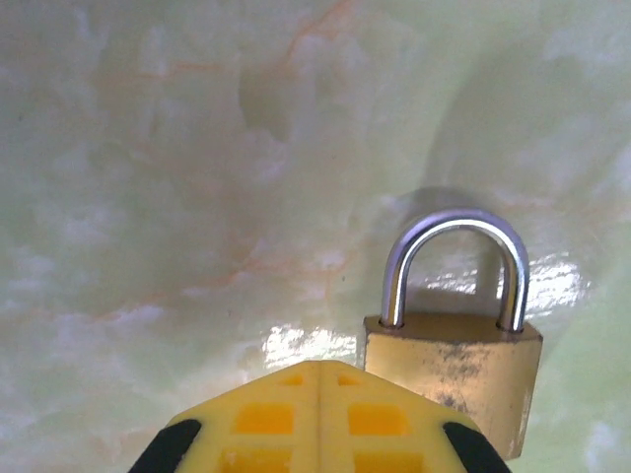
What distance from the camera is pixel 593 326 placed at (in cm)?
11.5

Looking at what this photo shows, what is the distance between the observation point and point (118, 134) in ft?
0.35

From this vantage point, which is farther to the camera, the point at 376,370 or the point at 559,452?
the point at 559,452

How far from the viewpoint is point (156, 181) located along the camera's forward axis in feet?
0.36

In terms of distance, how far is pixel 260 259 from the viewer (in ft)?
0.37

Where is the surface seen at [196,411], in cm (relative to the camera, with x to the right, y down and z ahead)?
(-2.0, 3.0, 6.6)

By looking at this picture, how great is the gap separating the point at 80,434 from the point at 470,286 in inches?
5.33

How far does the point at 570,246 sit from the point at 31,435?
18.1 centimetres

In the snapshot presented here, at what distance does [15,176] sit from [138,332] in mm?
57

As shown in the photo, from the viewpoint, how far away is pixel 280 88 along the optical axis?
10.2 cm

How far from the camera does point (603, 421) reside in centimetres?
12.3

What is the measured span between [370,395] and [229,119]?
7.7 centimetres

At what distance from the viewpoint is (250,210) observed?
110 millimetres

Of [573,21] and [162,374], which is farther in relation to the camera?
[162,374]

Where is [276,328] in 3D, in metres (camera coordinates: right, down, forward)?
(-0.012, 0.028, 0.118)

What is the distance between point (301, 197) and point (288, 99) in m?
0.03

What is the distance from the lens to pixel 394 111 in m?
0.10

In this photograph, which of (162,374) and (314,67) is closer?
(314,67)

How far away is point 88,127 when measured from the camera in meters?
0.10

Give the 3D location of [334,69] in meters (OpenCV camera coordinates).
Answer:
(0.005, -0.043, 0.101)

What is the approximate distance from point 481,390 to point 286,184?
0.08m
